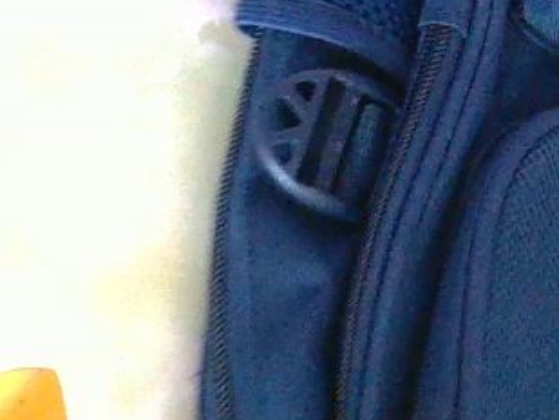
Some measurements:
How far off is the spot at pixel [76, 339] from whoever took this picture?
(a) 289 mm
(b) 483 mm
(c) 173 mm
c
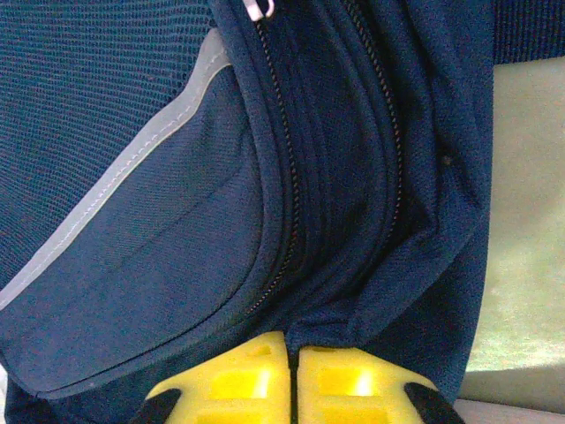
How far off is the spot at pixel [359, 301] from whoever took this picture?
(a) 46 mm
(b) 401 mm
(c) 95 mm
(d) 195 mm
c
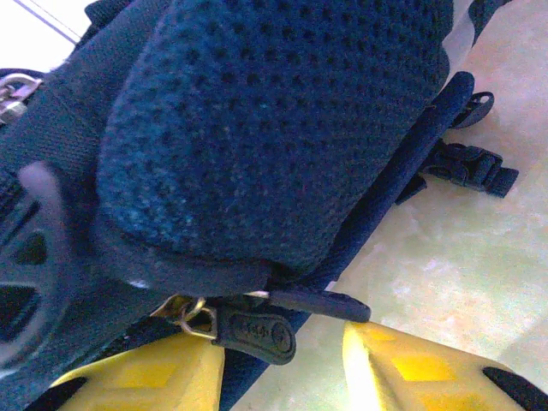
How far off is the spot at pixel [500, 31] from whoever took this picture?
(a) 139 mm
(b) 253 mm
b
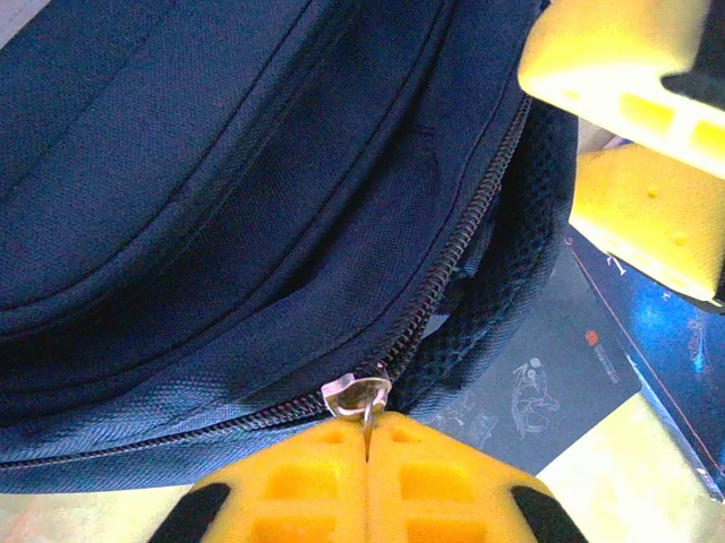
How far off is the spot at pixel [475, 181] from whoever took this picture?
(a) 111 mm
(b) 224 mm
a
